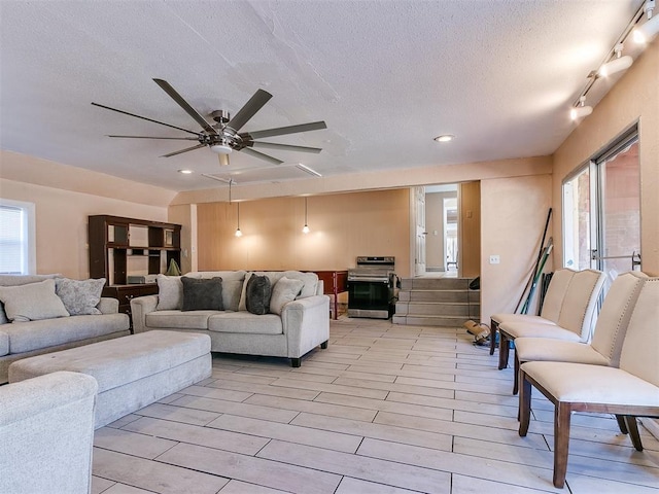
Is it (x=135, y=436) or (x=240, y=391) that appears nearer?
(x=135, y=436)

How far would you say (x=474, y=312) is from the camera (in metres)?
5.77

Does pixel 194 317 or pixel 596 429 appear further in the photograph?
pixel 194 317

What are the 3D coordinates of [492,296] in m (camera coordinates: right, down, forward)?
(2.26, 0.69, 4.86)

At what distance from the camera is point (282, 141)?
4020 mm

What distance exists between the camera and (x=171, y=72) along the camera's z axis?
243 centimetres

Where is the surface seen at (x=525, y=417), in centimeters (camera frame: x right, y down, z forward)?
(118, 102, 211)

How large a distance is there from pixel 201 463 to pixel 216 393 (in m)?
1.03

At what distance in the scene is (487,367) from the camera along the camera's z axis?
351 centimetres

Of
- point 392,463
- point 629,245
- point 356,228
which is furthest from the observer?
point 356,228

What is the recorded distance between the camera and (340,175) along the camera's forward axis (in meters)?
5.67

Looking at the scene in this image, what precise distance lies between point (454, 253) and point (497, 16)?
12.3 metres

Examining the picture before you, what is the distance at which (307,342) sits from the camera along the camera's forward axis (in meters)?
3.71

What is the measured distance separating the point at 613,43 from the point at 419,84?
118 centimetres

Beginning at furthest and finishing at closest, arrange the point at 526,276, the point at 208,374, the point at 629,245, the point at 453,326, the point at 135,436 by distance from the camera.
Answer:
1. the point at 453,326
2. the point at 526,276
3. the point at 208,374
4. the point at 629,245
5. the point at 135,436

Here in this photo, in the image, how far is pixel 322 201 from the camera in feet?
25.6

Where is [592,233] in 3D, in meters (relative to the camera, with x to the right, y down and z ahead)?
(2.52, -0.13, 3.35)

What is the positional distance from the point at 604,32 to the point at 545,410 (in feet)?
8.14

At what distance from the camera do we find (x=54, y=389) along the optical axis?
1.14 m

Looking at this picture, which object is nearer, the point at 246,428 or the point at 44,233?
the point at 246,428

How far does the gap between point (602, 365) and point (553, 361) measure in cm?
24

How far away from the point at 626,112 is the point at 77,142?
513cm

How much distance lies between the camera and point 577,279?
9.34 ft
